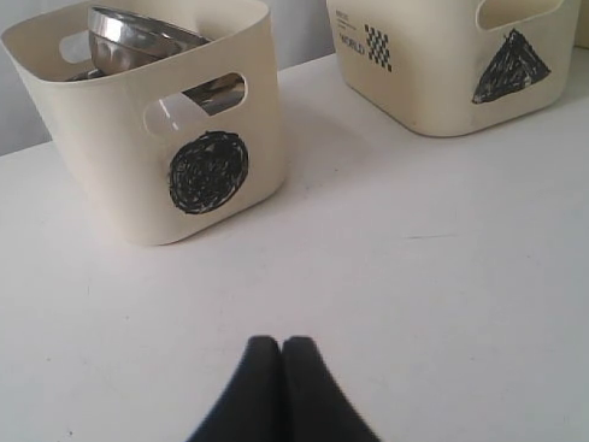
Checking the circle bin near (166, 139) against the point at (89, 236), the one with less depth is the circle bin near (166, 139).
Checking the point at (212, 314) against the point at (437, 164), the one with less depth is the point at (212, 314).
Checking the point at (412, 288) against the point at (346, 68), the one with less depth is the point at (412, 288).
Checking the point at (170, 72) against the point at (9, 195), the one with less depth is the point at (170, 72).
